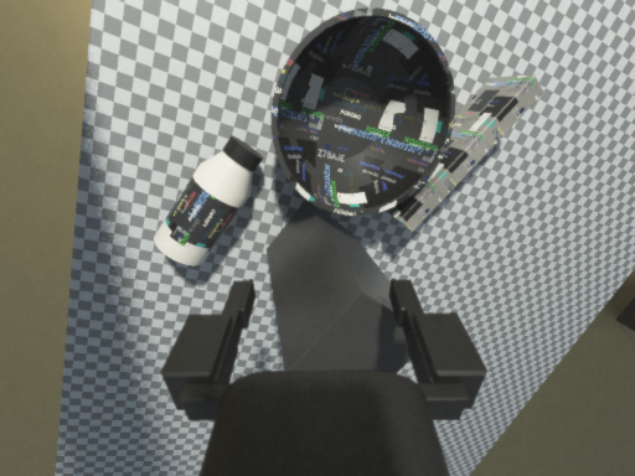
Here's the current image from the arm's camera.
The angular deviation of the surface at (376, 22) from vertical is 13 degrees.
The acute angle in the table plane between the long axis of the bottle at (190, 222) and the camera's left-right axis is 52 degrees.
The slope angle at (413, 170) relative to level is 71 degrees.
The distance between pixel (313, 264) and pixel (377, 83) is 17 centimeters.
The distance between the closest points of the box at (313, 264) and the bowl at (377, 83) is 1 centimeter.
